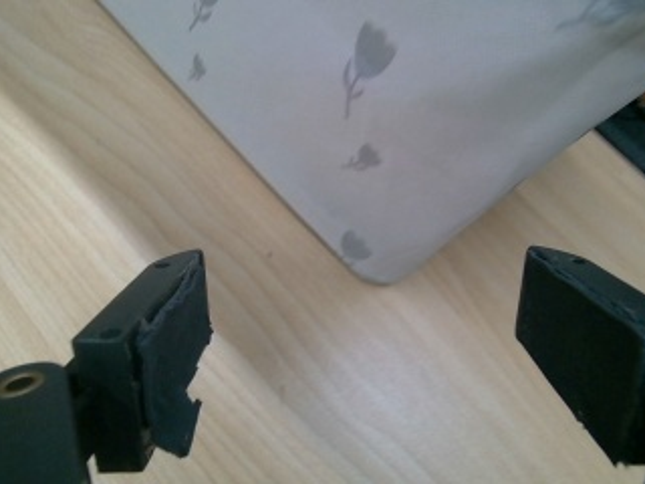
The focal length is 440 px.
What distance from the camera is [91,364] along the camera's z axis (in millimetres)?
64

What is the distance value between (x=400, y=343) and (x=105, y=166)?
0.187 meters

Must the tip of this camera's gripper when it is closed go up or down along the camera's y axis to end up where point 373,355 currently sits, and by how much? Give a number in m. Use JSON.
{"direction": "down", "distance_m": 0.054}

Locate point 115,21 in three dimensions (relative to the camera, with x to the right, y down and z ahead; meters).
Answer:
(-0.135, -0.144, 0.286)

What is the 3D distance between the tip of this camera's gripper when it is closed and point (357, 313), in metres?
0.134

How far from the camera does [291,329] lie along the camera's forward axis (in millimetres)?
227

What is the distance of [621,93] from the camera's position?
12.7 centimetres

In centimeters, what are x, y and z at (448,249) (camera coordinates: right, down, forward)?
(8.1, 0.5, 28.2)

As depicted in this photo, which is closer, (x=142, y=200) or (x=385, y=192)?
(x=385, y=192)

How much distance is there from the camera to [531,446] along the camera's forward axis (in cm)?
23.6

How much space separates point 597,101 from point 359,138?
0.292 feet

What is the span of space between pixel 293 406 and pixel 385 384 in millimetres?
51

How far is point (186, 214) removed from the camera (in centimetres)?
23.8

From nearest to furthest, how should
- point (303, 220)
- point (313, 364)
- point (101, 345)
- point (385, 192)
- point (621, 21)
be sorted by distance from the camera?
point (101, 345) < point (621, 21) < point (385, 192) < point (313, 364) < point (303, 220)

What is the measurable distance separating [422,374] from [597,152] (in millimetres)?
283

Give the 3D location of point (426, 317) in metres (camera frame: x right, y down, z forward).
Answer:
(0.060, 0.044, 0.254)

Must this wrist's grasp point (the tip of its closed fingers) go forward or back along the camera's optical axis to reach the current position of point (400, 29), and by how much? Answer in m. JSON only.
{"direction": "forward", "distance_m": 0.036}

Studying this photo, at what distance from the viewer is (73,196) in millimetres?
225

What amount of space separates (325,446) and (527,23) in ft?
0.615

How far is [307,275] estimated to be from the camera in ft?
0.799

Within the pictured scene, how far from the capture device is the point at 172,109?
268 mm

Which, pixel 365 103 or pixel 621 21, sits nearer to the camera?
pixel 621 21

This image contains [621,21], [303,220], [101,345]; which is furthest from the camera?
[303,220]

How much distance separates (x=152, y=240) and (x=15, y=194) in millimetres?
69

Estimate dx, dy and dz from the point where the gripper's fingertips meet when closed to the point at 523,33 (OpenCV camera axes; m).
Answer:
(0.048, -0.067, 0.012)

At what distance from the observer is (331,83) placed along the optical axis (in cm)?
18.2
